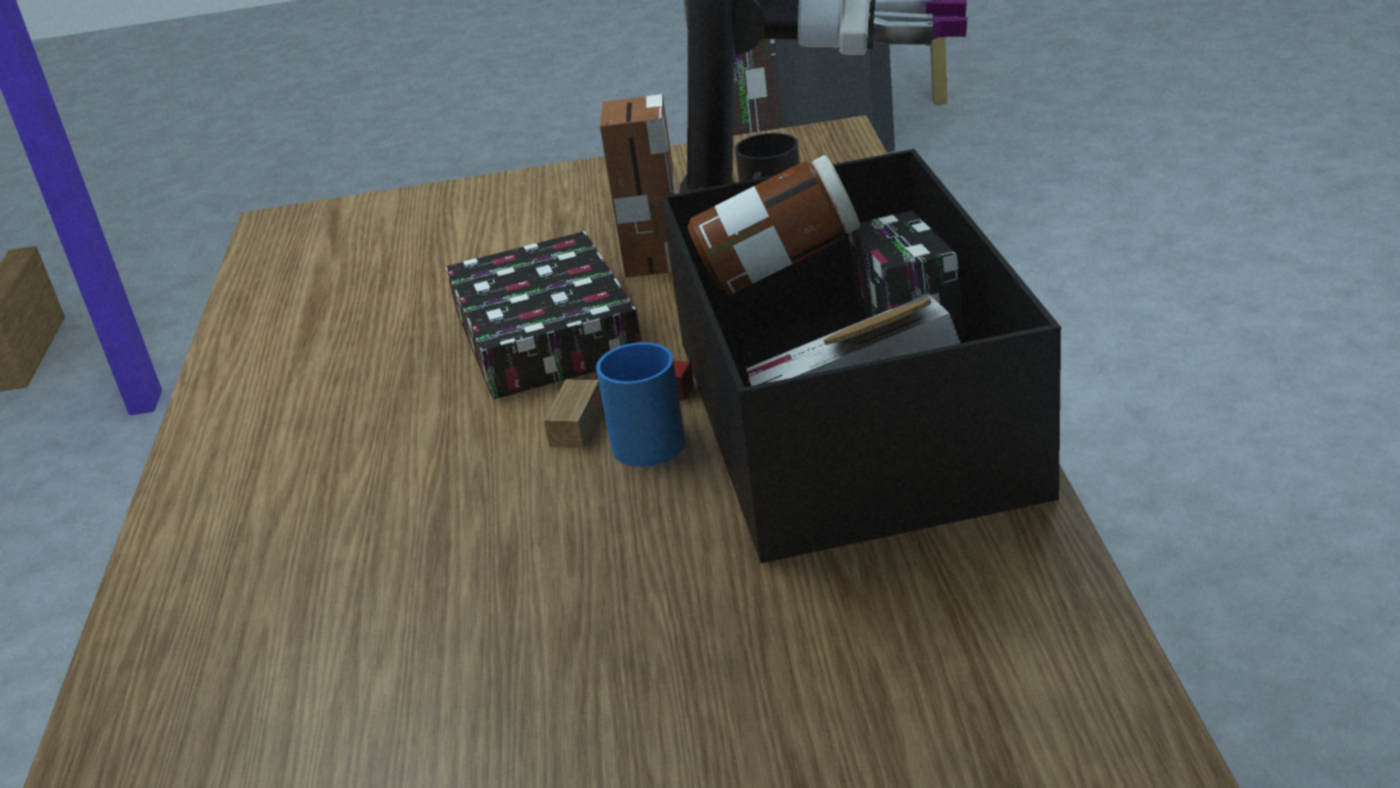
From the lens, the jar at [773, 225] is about 1.34 meters away.
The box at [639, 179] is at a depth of 1.62 meters.
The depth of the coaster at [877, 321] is 1.21 meters.
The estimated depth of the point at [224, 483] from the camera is 1.42 meters.
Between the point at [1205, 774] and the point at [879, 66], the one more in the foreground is the point at [1205, 774].
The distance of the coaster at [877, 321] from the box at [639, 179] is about 0.49 meters.
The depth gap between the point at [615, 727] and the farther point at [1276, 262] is 2.05 meters.
